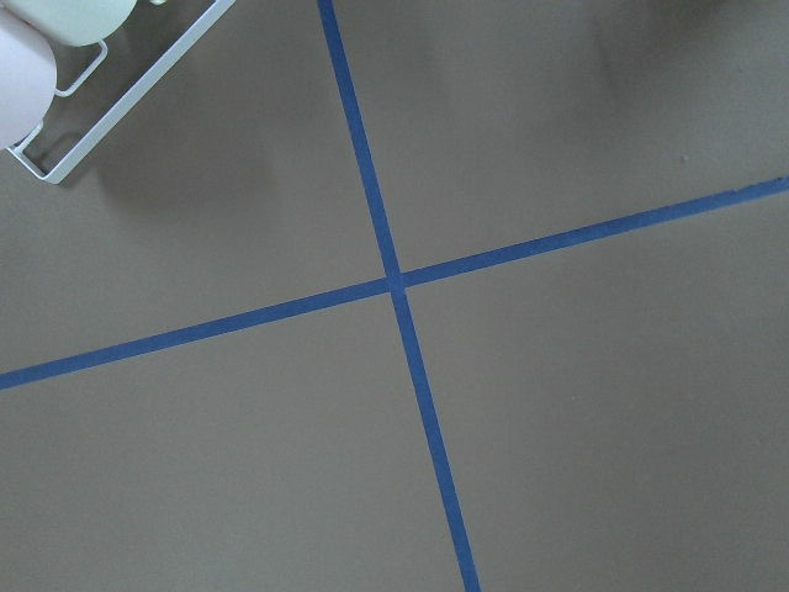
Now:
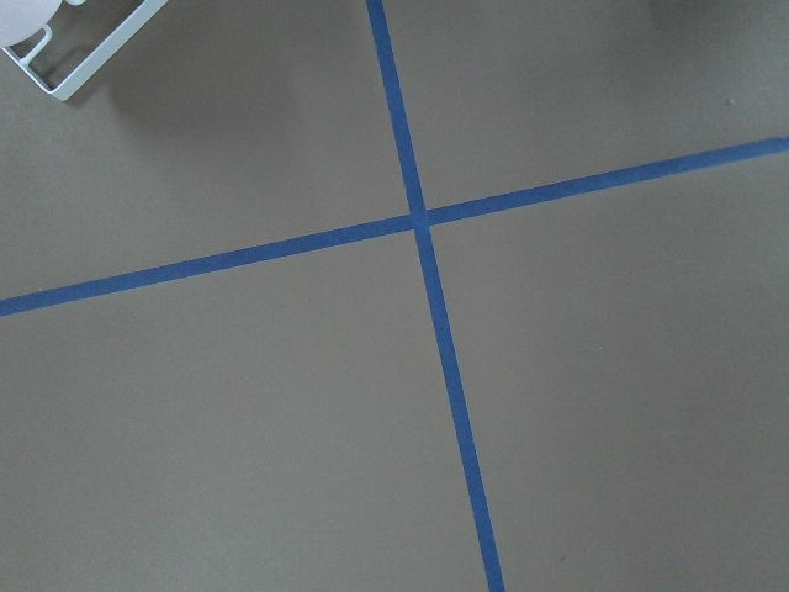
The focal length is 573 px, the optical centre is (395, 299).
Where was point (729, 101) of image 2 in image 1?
[683, 159]
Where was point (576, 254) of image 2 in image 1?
[545, 309]
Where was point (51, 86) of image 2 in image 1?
[44, 172]
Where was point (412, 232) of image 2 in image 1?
[388, 294]
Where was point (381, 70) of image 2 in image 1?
[353, 144]
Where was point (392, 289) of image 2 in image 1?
[372, 349]
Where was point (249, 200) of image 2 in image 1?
[233, 270]
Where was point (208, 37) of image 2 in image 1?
[190, 120]
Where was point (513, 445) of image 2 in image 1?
[494, 495]
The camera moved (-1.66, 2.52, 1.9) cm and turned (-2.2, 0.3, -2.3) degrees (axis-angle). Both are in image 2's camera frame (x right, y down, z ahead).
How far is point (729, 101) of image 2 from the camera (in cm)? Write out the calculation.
In image 1: (683, 159)
Lens distortion: small
Without the rotation = (683, 159) rotated by (2.2, -0.3, 2.3) degrees = (688, 148)
Disparity in y = 148 - 101 = 47 px
Pixels from centre = 148 - 299 = -151 px
Depth = (focal length * move down - pixels from centre * move ahead) / disparity = (573 * 2.52 - (-151) * 1.9) / 47 = (1443.96 - (-286.9)) / 47 = 1730.86 / 47 = 36.8 cm
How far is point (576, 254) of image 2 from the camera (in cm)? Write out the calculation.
In image 1: (545, 309)
Lens distortion: small
Without the rotation = (545, 309) rotated by (2.2, -0.3, 2.3) degrees = (542, 293)
Disparity in y = 293 - 254 = 39 px
Pixels from centre = 293 - 299 = -6 px
Depth = (focal length * move down - pixels from centre * move ahead) / disparity = (573 * 2.52 - (-6) * 1.9) / 39 = (1443.96 - (-11.4)) / 39 = 1455.36 / 39 = 37.3 cm
